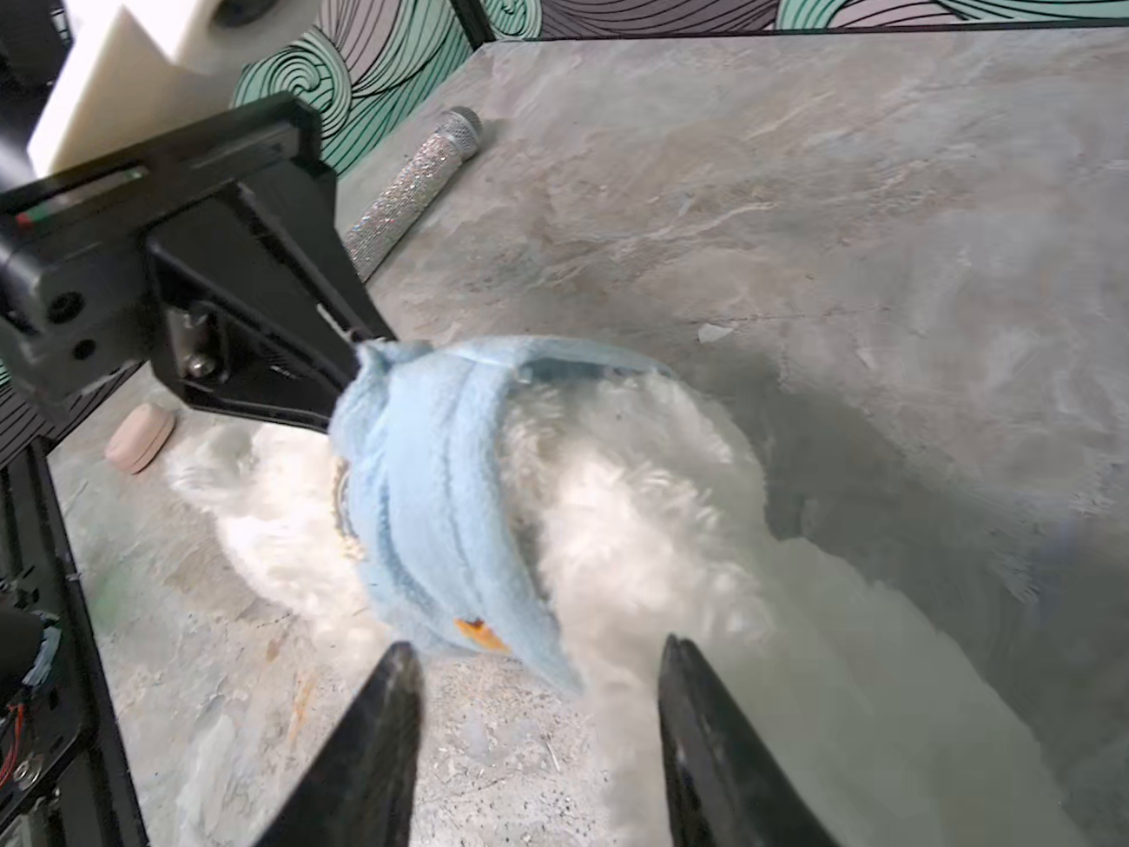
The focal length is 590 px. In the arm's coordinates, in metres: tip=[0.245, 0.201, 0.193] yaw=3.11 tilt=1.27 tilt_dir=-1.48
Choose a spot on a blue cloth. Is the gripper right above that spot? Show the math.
Blue cloth: pixel (422, 408)
Where the gripper would land: (715, 830)
Error right in the picture ~ -0.027 m
Error up in the picture ~ 0.056 m
Picture right, in the arm's axes = (cos(yaw), sin(yaw)) = (cos(3.11), sin(3.11)) = (-1.000, 0.032)
Picture up, in the arm's axes = (-sin(yaw), cos(yaw)) = (-0.032, -1.000)
Move = error right * picture right + error up * picture up = -0.027 * (-1.000, 0.032) + 0.056 * (-0.032, -1.000) = (0.025, -0.057) m
Goal = tip + move = (0.245, 0.201) + (0.025, -0.057) = (0.270, 0.144) m
Distance to move = sqrt(0.025**2 + (-0.057)**2) = 0.062 m
Lined up (within 0.02 m)? 0.062 >= 0.02, so no
